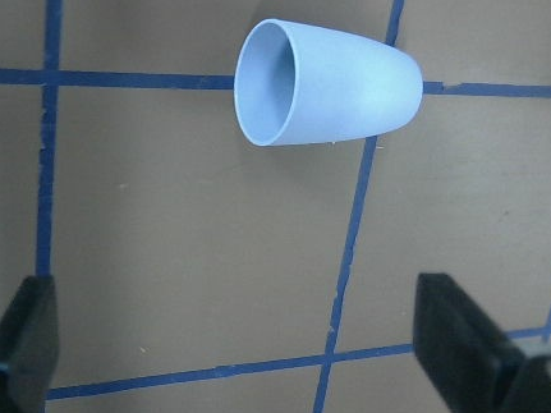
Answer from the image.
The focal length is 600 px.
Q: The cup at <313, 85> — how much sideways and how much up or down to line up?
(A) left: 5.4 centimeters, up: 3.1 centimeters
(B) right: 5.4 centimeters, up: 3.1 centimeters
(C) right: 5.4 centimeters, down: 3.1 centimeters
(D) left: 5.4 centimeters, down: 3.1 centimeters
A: (B)
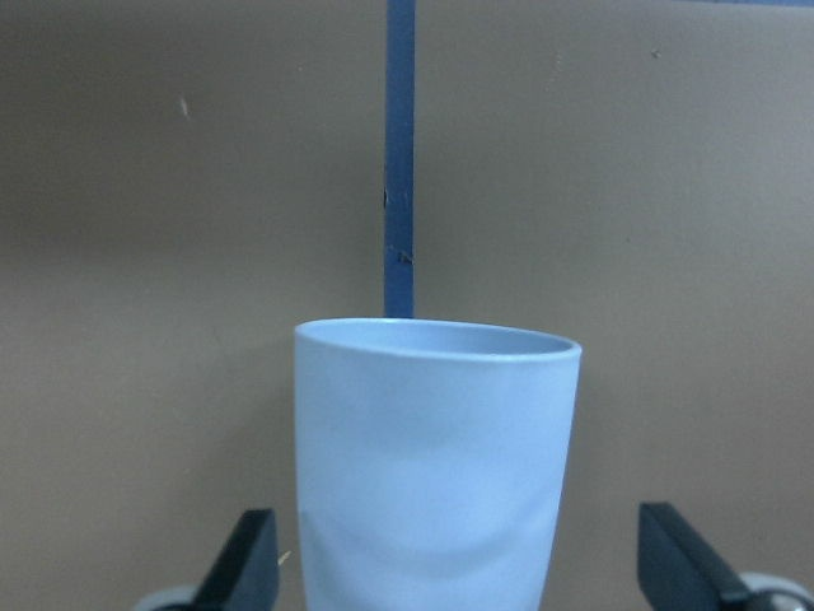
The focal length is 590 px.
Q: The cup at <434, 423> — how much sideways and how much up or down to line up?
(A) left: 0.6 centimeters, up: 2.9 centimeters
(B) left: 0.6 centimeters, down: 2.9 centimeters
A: (A)
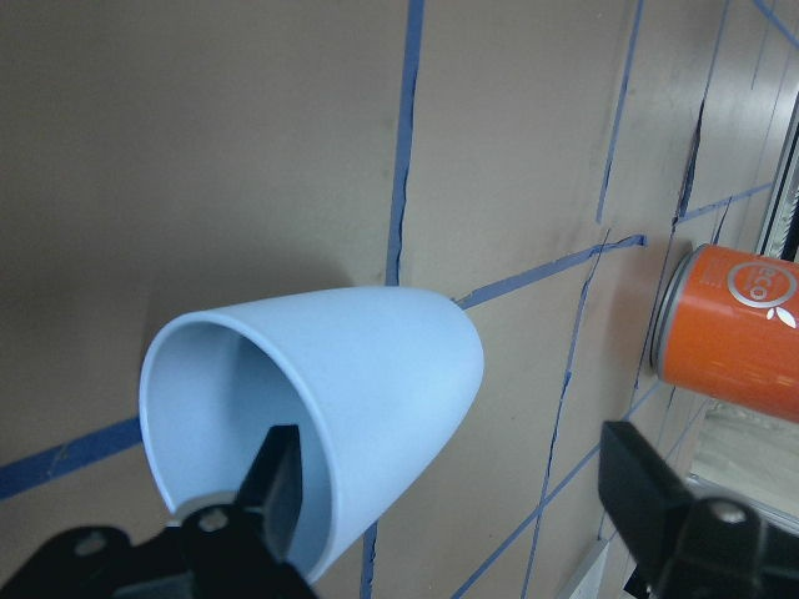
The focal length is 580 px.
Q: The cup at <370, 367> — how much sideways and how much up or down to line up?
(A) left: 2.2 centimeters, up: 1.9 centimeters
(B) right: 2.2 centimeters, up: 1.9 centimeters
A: (A)
